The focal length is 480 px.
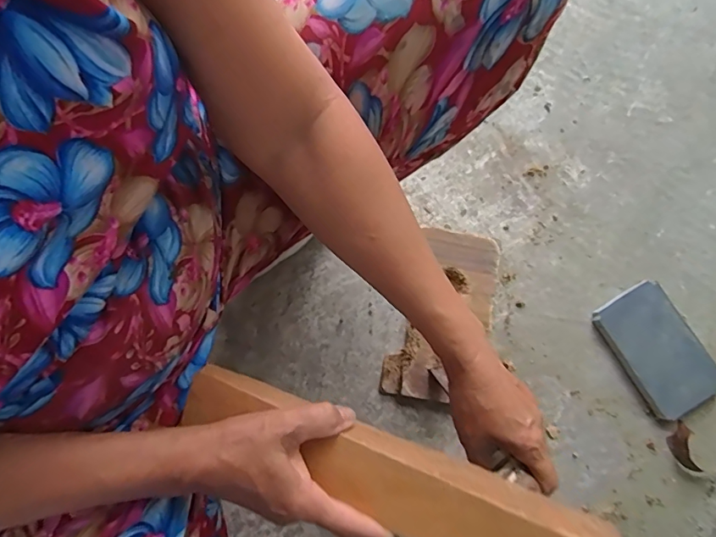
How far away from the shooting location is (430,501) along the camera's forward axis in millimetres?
319

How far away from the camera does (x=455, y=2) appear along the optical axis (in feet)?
0.998

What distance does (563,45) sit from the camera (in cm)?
70.9

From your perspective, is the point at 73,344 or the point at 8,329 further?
the point at 73,344

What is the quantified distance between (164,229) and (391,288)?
16.2cm

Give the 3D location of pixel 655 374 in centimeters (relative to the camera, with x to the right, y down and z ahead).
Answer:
(36.8, 13.1, 58.7)

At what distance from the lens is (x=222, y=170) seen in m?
0.374

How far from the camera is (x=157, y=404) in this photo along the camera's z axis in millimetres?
372

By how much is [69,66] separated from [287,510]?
10.88 inches

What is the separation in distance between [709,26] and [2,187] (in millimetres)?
894

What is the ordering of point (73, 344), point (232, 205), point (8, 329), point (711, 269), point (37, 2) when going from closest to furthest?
point (37, 2)
point (8, 329)
point (73, 344)
point (232, 205)
point (711, 269)

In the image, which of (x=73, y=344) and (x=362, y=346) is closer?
(x=73, y=344)

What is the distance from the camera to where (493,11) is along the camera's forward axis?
30.7cm

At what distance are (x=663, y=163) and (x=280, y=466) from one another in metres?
0.653

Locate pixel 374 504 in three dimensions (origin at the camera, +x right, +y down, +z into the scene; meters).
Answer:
(0.012, 0.160, 0.325)

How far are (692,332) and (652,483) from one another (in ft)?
0.624

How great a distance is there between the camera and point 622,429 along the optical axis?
58.5 centimetres

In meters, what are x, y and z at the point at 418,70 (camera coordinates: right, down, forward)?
(0.041, -0.135, 0.326)

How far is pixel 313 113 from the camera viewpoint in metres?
0.307

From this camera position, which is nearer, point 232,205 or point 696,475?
point 232,205

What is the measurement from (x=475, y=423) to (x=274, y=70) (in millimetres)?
289

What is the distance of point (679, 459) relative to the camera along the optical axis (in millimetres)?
568

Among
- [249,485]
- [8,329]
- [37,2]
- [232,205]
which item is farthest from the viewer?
[232,205]
